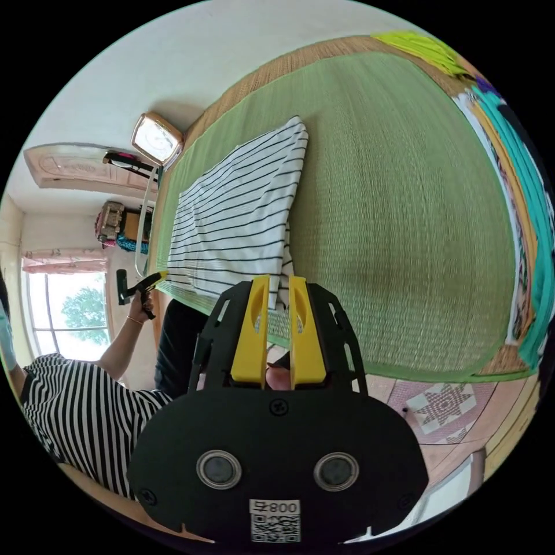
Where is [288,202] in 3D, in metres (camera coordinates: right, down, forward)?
(0.017, -0.114, 0.231)

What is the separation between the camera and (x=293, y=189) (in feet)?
0.746

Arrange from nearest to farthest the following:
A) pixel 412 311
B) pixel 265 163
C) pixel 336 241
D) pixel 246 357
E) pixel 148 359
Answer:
pixel 246 357 < pixel 412 311 < pixel 336 241 < pixel 265 163 < pixel 148 359

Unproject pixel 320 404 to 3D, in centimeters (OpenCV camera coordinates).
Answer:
(1.5, 4.3, 4.4)

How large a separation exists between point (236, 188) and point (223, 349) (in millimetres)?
348

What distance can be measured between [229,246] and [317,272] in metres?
0.196

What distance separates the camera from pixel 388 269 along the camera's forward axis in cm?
15.9

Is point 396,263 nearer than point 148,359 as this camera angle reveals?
Yes

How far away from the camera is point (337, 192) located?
199 millimetres

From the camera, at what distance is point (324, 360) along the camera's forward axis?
0.209ft

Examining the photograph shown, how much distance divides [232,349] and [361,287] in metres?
0.164

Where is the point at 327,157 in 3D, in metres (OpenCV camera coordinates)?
(0.077, -0.187, 0.207)

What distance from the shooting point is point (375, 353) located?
15.8 centimetres

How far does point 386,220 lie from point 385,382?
85.3 cm

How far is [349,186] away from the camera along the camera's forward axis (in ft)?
0.617

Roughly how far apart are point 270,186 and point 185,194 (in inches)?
18.57

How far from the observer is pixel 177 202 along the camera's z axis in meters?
0.611

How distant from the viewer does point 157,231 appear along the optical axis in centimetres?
85.0

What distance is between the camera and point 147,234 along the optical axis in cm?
192.2

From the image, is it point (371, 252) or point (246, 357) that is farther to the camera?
point (371, 252)

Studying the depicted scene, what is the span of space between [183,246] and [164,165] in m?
0.999

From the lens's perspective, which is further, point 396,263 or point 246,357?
point 396,263

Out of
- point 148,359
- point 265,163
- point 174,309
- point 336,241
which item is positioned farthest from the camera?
point 148,359
